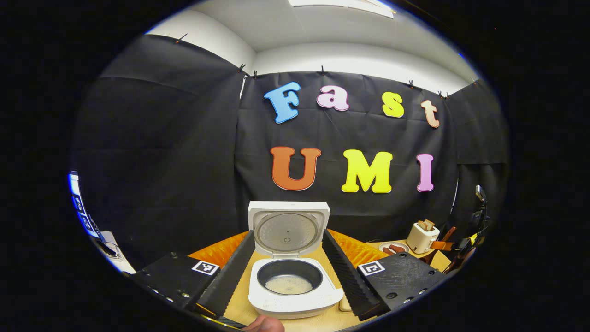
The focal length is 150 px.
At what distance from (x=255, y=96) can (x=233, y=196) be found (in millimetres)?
816

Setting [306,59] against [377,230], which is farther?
[306,59]

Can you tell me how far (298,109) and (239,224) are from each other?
97.2 cm

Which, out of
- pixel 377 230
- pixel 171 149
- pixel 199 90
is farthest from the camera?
pixel 377 230

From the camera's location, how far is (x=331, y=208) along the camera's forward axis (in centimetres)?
82.7

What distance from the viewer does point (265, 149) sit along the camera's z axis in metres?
0.917

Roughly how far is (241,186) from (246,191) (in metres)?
0.053

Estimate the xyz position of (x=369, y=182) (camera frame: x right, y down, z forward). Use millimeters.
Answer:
(451, 104, 798)

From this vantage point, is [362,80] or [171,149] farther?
[362,80]

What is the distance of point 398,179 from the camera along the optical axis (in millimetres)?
754

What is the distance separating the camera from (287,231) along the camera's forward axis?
384 millimetres

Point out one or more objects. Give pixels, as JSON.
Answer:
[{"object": "dark inner pot", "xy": [289, 282]}, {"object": "white rice cooker", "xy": [295, 302]}]

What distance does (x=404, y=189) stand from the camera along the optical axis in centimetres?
73.0

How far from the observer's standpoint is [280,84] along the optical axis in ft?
2.995

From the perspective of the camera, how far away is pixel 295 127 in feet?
2.931

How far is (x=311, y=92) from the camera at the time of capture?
87.7 centimetres

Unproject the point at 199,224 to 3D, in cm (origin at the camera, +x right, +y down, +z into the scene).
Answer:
(-52.8, 36.3, 64.1)

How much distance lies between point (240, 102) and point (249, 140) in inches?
14.25
